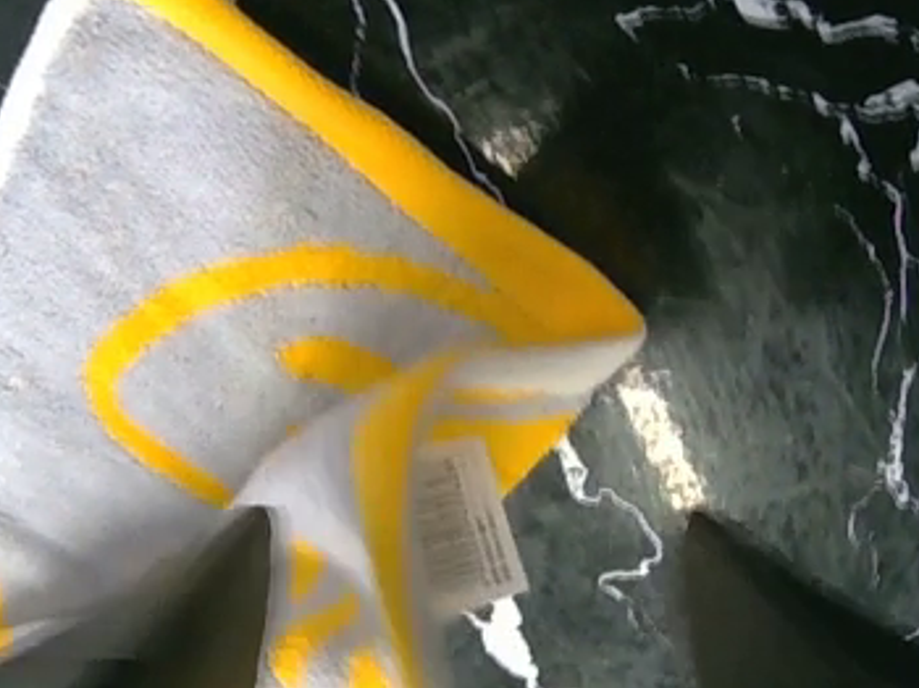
end effector tip to the towel at pixel (x=216, y=298) distance = 8.3cm
